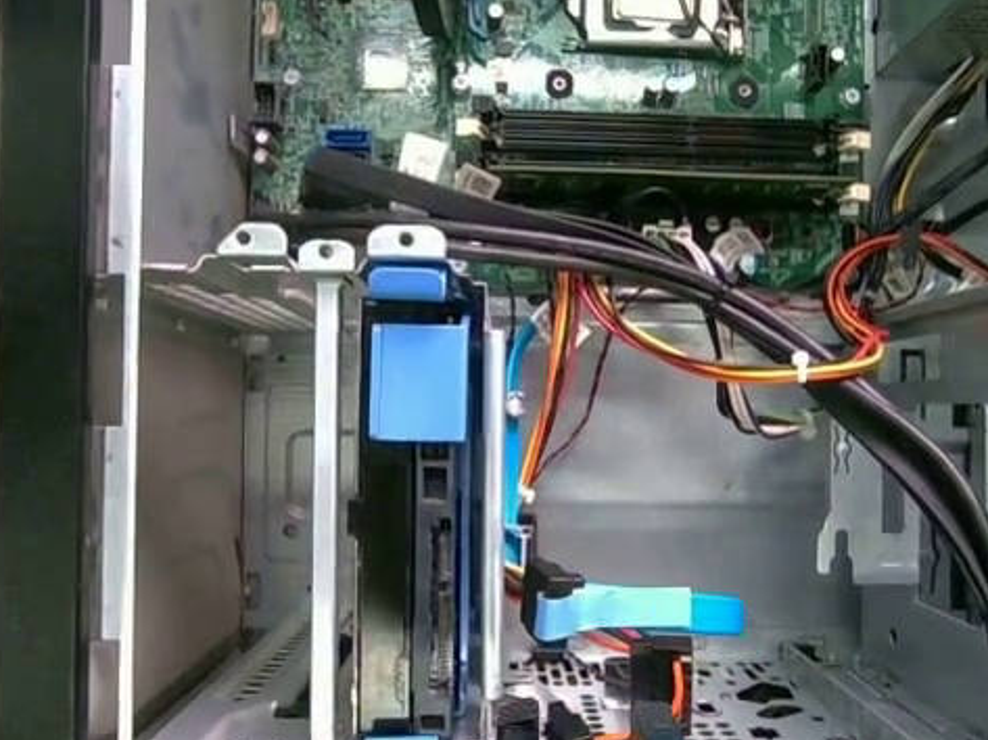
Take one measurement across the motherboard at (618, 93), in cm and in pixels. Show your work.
Actual span ≈ 24.2 cm
Edge pixels: (255, 93), (863, 93)
Span in the image = 863 - 255 = 608 px
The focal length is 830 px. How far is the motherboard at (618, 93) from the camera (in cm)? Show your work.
Distance from the camera = focal length · actual span / span in the image = 830 · 24.2 / 608 = 33.0 cm
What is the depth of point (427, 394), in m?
0.185
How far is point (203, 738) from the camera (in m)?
0.196
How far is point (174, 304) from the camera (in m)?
0.240
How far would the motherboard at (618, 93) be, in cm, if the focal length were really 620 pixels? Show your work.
Distance from the camera = focal length · actual span / span in the image = 620 · 24.2 / 608 = 24.7 cm
